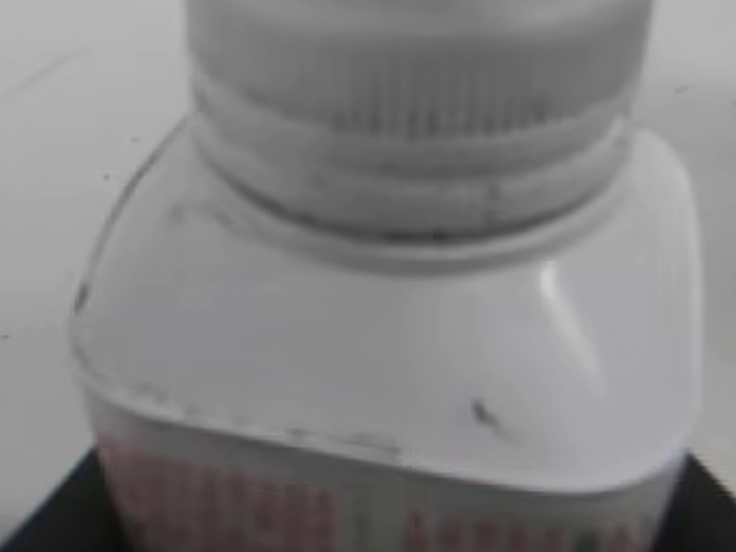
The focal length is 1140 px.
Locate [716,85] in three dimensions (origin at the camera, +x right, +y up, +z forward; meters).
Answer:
(0.106, 0.058, 0.346)

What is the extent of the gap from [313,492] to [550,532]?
0.019 metres

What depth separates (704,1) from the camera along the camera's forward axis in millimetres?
398

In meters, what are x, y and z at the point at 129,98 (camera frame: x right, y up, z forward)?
(-0.070, 0.052, 0.334)

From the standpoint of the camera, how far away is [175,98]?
334 millimetres

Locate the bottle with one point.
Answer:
(394, 432)

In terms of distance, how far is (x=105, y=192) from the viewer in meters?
0.293

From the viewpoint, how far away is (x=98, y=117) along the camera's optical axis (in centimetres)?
32.5

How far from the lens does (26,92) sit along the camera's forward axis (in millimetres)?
338

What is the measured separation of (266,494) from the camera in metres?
0.092

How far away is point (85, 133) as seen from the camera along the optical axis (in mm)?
317

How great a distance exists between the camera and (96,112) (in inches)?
12.89
